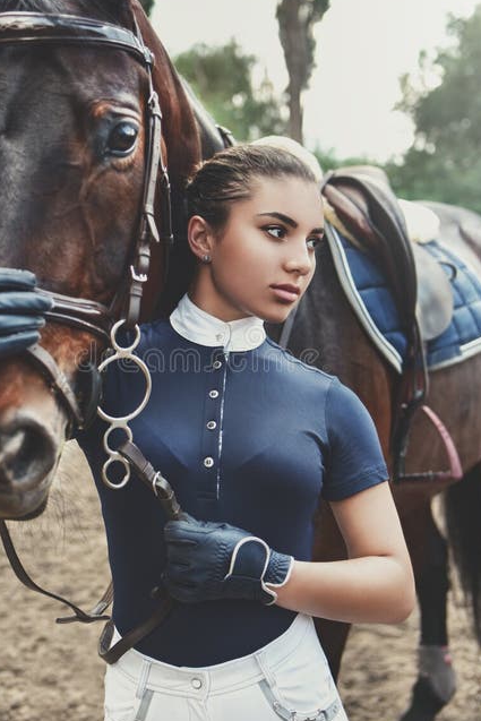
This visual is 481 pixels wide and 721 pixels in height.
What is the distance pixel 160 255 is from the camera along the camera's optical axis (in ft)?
4.79

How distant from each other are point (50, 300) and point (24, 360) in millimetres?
87

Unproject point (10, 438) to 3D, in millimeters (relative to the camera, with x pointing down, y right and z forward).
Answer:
(97, -285, 980)

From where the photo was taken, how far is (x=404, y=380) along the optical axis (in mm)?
2197

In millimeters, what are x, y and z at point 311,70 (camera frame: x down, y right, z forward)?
(-3373, 828, 9299)

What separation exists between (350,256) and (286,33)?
7807mm

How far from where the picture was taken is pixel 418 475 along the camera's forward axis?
2.30 metres

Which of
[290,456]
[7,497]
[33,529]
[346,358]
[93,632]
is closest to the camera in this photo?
[7,497]

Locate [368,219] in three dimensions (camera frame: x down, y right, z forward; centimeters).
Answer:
(-40, 36, 227)

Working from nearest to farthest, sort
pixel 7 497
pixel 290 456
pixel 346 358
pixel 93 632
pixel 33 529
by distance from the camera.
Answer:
pixel 7 497
pixel 290 456
pixel 346 358
pixel 93 632
pixel 33 529

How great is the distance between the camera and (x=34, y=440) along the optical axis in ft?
3.42

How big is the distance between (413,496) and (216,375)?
134 centimetres

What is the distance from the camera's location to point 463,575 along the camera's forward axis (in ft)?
11.2

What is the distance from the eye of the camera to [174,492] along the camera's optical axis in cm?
120

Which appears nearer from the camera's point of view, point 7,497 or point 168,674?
point 7,497

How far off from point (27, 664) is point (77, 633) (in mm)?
381

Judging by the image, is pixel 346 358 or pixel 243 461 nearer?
pixel 243 461

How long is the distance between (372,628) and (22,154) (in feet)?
11.1

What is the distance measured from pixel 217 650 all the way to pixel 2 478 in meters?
0.44

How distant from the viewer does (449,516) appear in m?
3.43

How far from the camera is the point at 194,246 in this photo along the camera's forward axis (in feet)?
4.15

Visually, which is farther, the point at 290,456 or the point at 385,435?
the point at 385,435

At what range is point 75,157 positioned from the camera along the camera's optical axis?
1.18 meters
